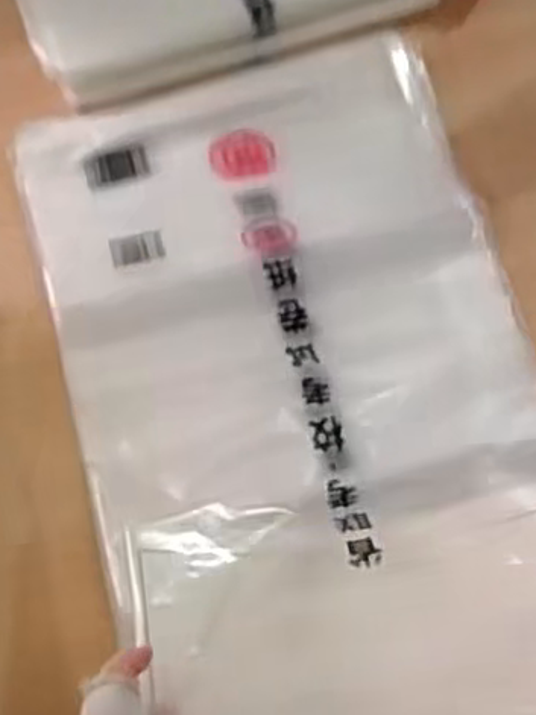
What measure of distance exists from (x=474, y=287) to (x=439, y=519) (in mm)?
170

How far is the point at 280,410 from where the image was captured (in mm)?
623

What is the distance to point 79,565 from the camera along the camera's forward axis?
610mm

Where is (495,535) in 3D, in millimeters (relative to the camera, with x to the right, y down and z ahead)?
(127, 99, 569)

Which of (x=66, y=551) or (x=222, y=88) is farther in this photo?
(x=222, y=88)

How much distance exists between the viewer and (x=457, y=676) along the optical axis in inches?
21.34

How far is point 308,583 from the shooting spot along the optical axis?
0.573 m

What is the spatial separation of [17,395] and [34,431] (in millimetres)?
29

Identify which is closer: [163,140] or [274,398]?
[274,398]

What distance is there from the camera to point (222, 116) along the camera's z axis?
29.90 inches

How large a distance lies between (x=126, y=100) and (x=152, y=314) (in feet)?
0.605

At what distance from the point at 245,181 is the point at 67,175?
125 millimetres

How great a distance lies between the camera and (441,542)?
1.889 feet

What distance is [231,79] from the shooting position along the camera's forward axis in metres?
0.768

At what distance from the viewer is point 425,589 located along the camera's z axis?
566mm

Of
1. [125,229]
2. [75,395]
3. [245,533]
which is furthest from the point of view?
[125,229]

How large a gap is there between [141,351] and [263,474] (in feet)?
0.390

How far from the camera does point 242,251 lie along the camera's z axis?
27.37 inches

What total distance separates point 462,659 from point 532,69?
0.483 meters

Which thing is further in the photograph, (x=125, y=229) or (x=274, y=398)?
(x=125, y=229)

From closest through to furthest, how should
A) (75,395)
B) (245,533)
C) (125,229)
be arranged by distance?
(245,533) → (75,395) → (125,229)

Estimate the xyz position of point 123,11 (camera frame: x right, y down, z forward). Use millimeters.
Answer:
(-106, -251, 785)

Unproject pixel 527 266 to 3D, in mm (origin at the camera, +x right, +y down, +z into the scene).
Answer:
(176, -60, 714)
